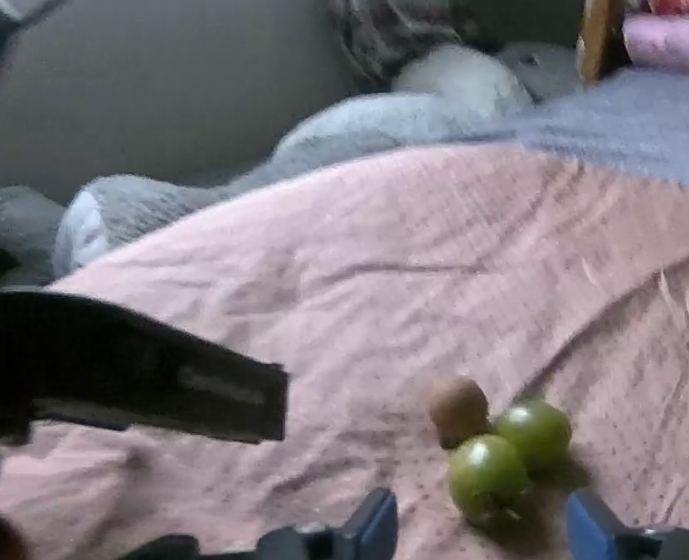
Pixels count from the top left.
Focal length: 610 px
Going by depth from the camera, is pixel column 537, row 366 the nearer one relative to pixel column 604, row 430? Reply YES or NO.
NO

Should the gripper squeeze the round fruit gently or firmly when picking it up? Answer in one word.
Gently

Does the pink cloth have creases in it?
Yes, it's creased.

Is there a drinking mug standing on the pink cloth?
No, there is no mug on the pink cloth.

